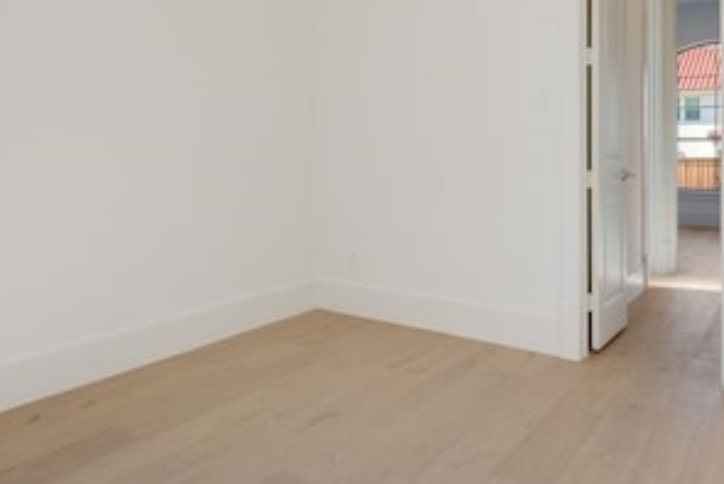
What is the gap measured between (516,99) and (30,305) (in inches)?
105

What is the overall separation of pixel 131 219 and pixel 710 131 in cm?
908

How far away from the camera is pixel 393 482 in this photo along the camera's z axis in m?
2.36

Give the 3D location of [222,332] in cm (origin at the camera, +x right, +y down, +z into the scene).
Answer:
(-82, 50, 388)

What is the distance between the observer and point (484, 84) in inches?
147

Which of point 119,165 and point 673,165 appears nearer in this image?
point 119,165

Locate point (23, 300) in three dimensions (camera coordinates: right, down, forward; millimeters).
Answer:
(-1499, 243, 2906)

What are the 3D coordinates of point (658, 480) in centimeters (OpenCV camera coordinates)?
(101, 79, 239)

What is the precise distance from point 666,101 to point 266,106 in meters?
3.72

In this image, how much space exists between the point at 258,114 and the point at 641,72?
290 cm

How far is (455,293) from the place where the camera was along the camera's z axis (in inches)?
158

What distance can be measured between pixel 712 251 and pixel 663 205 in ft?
6.01

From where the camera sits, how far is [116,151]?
10.5 feet

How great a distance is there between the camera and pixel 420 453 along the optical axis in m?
2.58

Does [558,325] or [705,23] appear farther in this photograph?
[705,23]

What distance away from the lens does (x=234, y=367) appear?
345 centimetres

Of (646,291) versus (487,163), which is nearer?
(487,163)

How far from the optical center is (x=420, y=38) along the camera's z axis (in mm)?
3931

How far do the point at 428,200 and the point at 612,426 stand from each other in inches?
67.1

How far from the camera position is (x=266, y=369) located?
3.41 metres

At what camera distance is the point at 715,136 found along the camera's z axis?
9.45m

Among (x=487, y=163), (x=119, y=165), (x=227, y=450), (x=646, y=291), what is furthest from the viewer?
(x=646, y=291)

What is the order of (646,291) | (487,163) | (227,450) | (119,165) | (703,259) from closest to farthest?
(227,450)
(119,165)
(487,163)
(646,291)
(703,259)
